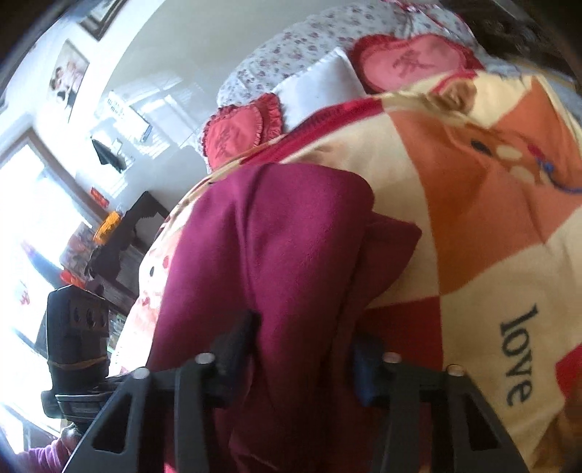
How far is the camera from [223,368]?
0.241ft

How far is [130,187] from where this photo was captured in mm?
1562

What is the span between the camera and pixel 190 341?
11.5 centimetres

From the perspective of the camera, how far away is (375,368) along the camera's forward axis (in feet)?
0.235

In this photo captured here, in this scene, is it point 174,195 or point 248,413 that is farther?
point 174,195

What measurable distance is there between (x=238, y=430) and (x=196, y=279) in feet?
0.308

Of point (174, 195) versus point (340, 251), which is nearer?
point (340, 251)

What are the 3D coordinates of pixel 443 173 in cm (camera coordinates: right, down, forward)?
(12.0, -6.7, 13.9)

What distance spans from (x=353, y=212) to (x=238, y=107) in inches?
35.59

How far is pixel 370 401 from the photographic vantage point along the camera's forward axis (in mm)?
66

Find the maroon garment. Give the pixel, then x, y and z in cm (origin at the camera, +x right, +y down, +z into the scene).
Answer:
(276, 255), at (-0.8, -0.1, 11.7)

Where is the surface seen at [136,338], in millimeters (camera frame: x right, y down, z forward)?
(-336, 172, 374)

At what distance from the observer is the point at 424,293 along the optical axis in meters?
0.127

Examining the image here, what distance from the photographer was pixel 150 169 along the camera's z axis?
4.607 feet

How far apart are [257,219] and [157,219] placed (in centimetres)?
210.3

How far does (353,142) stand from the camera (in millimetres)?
212

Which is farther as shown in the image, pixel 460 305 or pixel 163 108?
pixel 163 108
